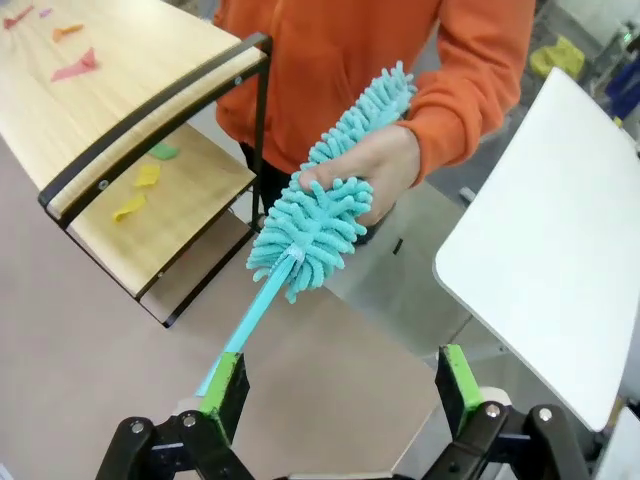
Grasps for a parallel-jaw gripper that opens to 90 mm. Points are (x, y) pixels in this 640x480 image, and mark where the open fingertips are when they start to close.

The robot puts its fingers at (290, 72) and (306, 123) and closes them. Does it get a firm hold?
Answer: No

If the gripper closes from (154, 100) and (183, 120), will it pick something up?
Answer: Yes

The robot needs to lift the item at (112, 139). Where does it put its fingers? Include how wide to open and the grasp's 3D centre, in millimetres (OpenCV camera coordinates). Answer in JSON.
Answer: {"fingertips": [[144, 96], [189, 128]], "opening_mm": 49, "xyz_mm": [-103, -92, 216]}

